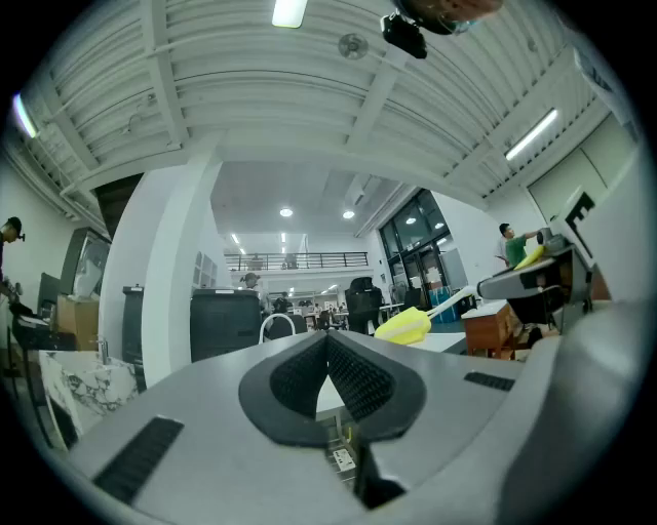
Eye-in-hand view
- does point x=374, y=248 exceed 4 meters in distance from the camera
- yes
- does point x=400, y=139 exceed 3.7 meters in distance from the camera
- no
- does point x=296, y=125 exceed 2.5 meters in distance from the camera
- no
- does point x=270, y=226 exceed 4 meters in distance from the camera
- yes
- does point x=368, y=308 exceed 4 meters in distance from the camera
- no
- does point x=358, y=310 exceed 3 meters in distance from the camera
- no
